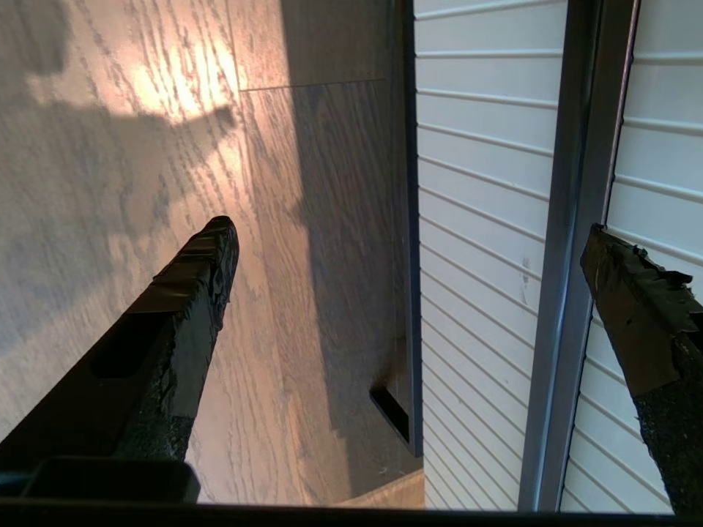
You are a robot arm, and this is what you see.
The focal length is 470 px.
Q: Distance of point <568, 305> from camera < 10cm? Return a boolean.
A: false
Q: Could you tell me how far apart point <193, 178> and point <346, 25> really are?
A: Between point <193, 178> and point <346, 25>, the distance is 17.1cm.
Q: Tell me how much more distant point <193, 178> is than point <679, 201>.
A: The depth of point <193, 178> minus the depth of point <679, 201> comes out to 21.3cm.
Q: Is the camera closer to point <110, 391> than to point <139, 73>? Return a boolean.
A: true
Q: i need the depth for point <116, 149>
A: From the lens, point <116, 149> is about 34.3cm away.
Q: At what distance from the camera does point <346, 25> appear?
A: The z-distance from the camera to point <346, 25> is 37.5cm.
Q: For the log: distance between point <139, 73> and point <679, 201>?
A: The direct distance between point <139, 73> and point <679, 201> works out to 33.1cm.
